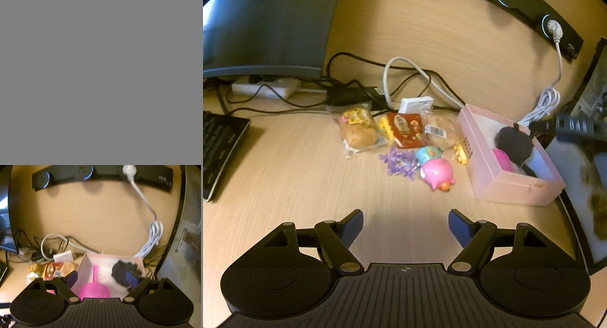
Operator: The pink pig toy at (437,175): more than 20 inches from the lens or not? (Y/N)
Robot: N.
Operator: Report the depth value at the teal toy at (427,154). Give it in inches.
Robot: About 11 inches.
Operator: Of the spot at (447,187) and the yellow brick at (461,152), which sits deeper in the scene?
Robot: It's the yellow brick at (461,152).
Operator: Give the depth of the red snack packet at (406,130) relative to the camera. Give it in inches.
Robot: The depth is 12 inches.
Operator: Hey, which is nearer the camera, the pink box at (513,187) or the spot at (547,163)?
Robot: Pretty sure it's the pink box at (513,187).
